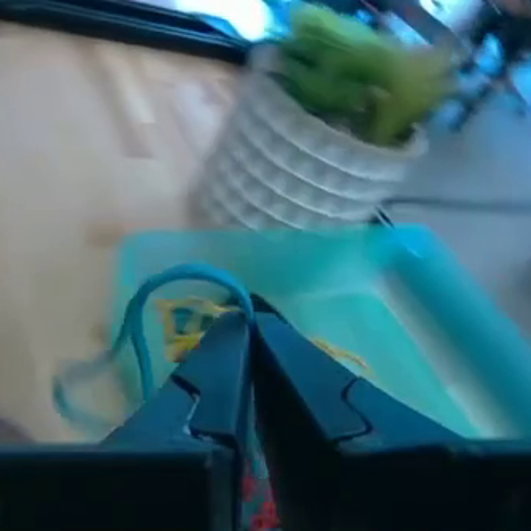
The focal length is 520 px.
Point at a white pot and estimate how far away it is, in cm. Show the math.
Pixel: (293, 175)
Edges: (218, 139), (378, 201)
Size in the image = sqrt((378 - 218)^2 + (201 - 139)^2) = 172 px
True size: about 11.6 cm
Distance = focal length * true size / size in the image = 520 * 11.6 / 172 = 35.1 cm
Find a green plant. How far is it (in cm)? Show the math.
Pixel: (369, 81)
Edges: (280, 52), (435, 106)
Size in the image = sqrt((435 - 280)^2 + (106 - 52)^2) = 164 px
True size: about 10.4 cm
Distance = focal length * true size / size in the image = 520 * 10.4 / 164 = 33.0 cm
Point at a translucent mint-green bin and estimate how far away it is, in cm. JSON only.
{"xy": [366, 285], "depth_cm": 41.5}
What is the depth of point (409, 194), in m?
2.560
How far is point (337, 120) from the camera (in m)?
0.320
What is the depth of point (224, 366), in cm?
7.9
